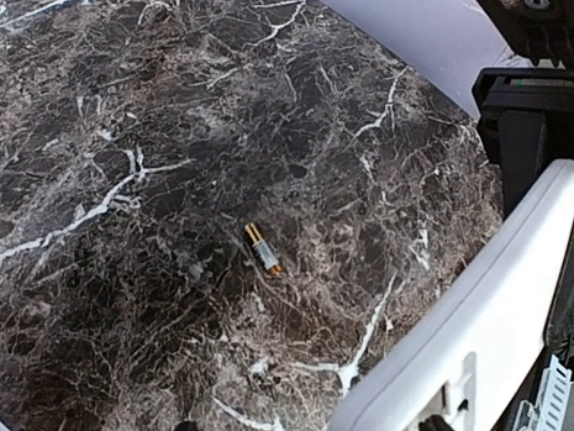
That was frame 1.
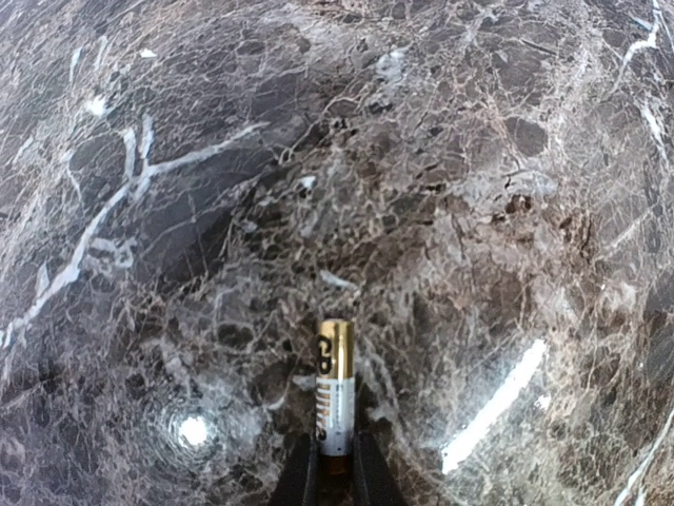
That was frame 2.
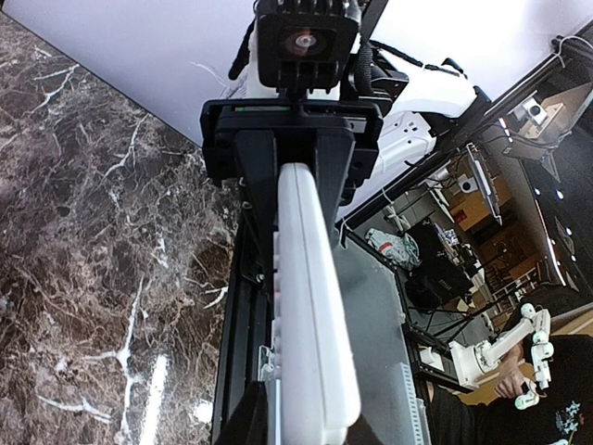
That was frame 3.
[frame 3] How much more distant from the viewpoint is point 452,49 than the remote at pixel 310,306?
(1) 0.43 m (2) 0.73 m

(1)

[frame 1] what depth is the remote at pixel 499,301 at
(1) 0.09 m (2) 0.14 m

(1)

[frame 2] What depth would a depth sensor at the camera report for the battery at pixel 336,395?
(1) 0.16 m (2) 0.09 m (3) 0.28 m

(2)

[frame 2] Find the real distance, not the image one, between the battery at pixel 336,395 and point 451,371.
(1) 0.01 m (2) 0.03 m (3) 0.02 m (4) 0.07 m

(2)

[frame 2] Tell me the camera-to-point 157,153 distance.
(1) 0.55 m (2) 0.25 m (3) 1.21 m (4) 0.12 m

(4)

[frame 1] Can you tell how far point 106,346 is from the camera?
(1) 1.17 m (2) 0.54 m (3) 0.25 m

(3)

